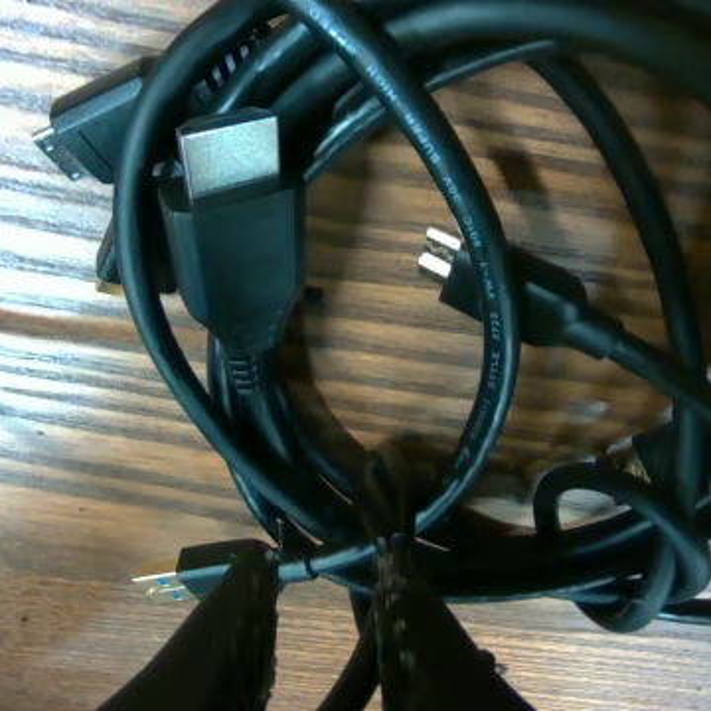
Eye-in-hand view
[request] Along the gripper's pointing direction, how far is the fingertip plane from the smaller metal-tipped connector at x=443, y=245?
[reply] 4.8 centimetres
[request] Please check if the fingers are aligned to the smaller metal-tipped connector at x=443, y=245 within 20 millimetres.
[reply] no
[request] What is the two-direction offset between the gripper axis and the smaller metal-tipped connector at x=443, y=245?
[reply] right: 2.2 centimetres / up: 3.8 centimetres
